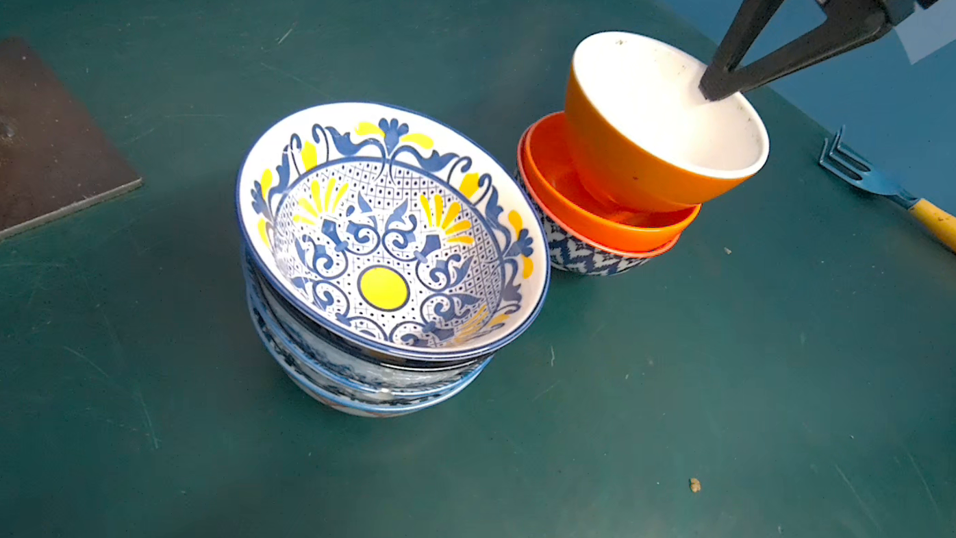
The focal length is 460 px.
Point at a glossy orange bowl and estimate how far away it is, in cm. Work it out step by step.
Location: (639, 160)
Edge pixels: (565, 109), (768, 147)
Span in pixels = sqrt((768 - 565)^2 + (147 - 109)^2) = 207 px
Real span: about 11.1 cm
Distance = focal length * real span / span in pixels = 460 * 11.1 / 207 = 24.7 cm
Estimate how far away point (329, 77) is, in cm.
34.9
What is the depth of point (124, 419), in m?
0.20
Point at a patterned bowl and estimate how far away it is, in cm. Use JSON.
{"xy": [392, 231], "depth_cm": 21.9}
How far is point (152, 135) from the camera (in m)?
0.28
